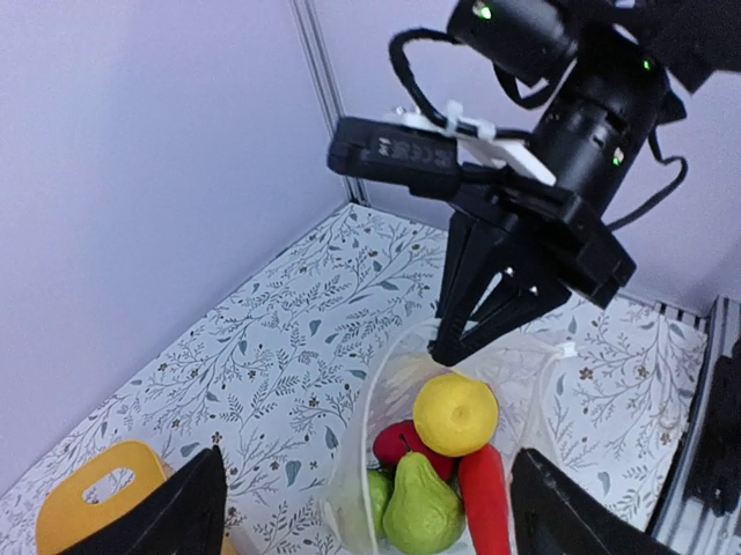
[request] Nudging the red chili at (486, 500) so it sits further from the image's vertical centre line means moving it which way, left or right?
[reply] right
[request] Should the operator aim the camera further left or right to frame the red chili at (486, 500) in the middle?
[reply] right
[request] Suppose the wrist-camera picture is spun 180 degrees. Of the pear or the lemon, which ends up closer to the image's bottom?
[reply] the lemon
